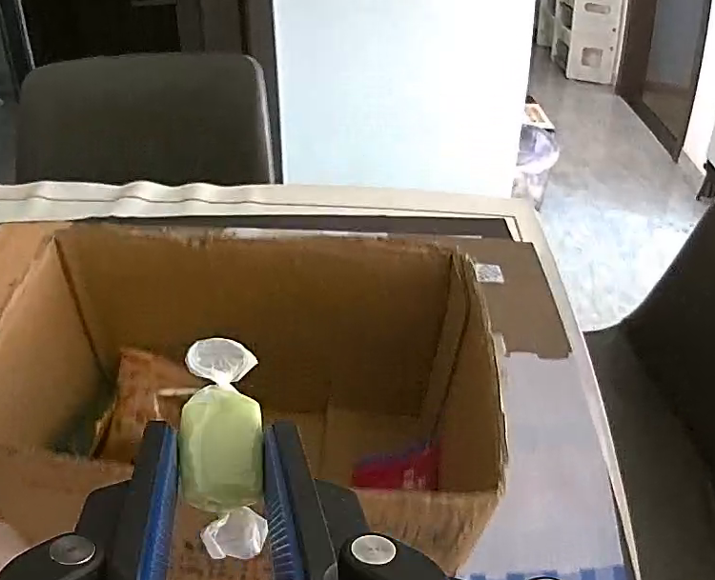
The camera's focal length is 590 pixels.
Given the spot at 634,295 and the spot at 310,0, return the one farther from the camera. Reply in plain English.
Ranking the spot at 634,295 and the spot at 310,0 by depth, the farther comes out as the spot at 634,295.
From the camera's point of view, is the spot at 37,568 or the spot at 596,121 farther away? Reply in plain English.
Of the spot at 596,121 and the spot at 37,568, the one with the larger depth is the spot at 596,121.
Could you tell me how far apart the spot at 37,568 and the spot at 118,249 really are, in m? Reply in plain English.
The distance separating the spot at 37,568 and the spot at 118,249 is roughly 0.27 m.
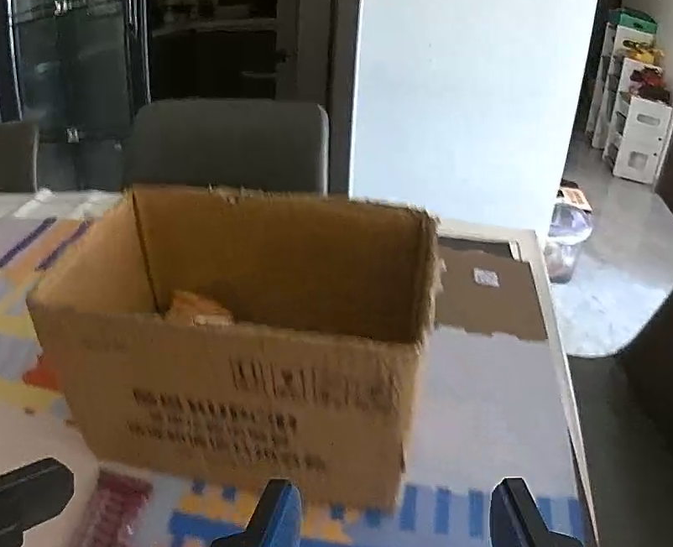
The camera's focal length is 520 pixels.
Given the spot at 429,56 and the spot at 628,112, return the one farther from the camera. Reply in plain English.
Ranking the spot at 429,56 and the spot at 628,112 by depth, the farther comes out as the spot at 628,112.
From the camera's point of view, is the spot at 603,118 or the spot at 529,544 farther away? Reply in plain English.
Of the spot at 529,544 and the spot at 603,118, the one with the larger depth is the spot at 603,118.
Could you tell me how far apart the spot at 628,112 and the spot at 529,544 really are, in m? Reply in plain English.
The distance separating the spot at 628,112 and the spot at 529,544 is roughly 3.65 m.
